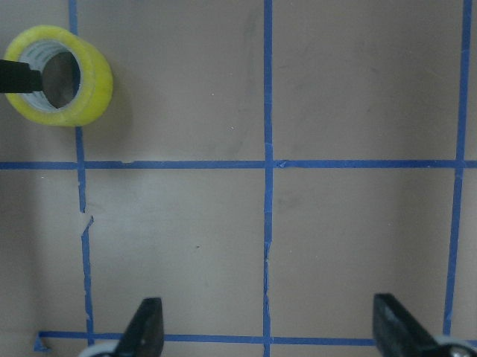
- How far must the fingertips go to be at the roll at (39,44)? In inches, please.
- 15.8 inches.
